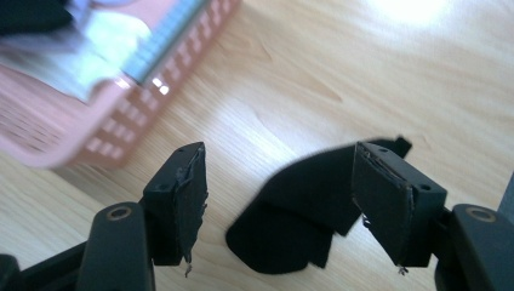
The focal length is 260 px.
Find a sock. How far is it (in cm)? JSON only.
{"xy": [290, 223], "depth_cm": 20.6}
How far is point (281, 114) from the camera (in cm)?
22.6
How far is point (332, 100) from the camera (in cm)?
23.0
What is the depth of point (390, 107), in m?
0.229
